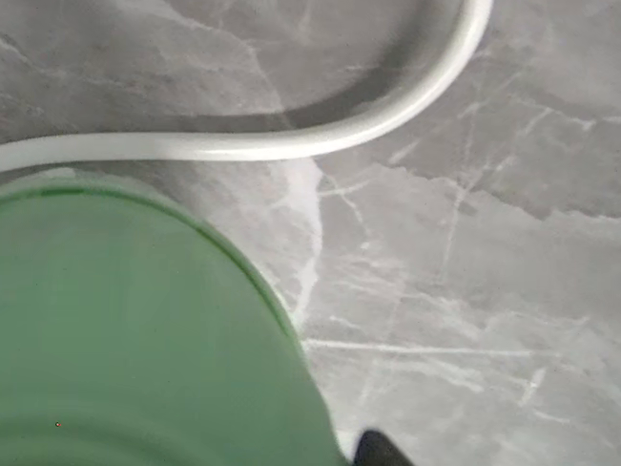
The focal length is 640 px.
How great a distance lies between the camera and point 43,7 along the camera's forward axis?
0.154m

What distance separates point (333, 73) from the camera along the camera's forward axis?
182 millimetres

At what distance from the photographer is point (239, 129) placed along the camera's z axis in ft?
0.583

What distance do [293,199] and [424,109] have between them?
42 millimetres

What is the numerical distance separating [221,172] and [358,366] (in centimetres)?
6.3

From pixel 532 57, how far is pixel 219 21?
84 millimetres

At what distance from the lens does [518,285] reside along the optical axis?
210 millimetres

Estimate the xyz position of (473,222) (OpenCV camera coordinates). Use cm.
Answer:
(4.0, -0.4, 20.3)

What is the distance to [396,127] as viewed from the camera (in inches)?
7.51

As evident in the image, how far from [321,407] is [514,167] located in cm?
12.5

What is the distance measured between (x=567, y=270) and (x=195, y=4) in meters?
0.122

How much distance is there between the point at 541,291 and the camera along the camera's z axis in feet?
0.697

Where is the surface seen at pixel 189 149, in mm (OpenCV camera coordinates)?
(-31, -20, 171)

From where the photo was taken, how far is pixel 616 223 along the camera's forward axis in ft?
0.704

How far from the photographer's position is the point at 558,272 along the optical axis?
0.698 ft

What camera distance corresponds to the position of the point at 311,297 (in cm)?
19.4

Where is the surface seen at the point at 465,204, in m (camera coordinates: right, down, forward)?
(0.038, -0.009, 0.201)

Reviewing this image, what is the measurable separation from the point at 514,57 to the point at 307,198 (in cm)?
6.5
